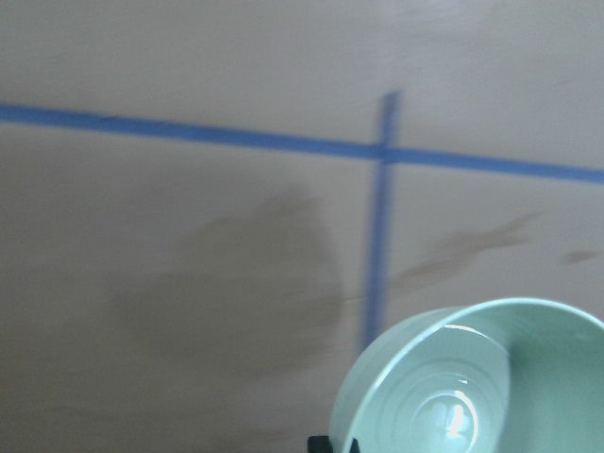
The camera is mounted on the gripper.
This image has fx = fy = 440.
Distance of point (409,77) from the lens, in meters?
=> about 0.284m
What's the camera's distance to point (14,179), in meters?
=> about 0.233m
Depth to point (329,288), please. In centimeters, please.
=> about 26.6cm
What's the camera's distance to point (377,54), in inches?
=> about 11.0in
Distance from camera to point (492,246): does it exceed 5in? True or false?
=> true
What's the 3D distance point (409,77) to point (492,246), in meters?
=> about 0.124m
